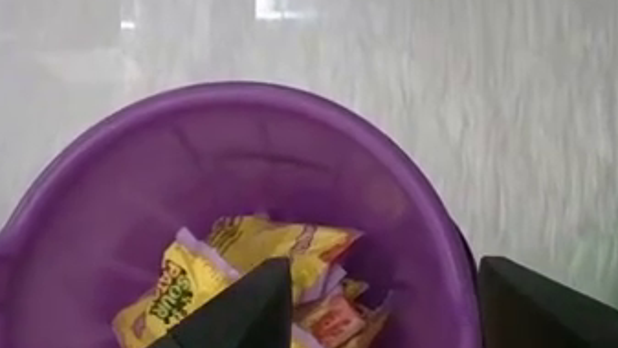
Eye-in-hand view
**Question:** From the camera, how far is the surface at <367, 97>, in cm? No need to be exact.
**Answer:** It's roughly 35 cm from the lens.

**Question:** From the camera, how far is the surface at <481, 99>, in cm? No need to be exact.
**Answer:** It's roughly 35 cm from the lens.

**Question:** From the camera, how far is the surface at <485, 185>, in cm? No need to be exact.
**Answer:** It's roughly 33 cm from the lens.

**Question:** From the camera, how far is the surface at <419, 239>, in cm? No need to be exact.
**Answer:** It's roughly 21 cm from the lens.

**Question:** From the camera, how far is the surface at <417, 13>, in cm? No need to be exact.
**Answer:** It's roughly 36 cm from the lens.

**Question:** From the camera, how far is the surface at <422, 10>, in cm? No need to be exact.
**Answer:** It's roughly 36 cm from the lens.

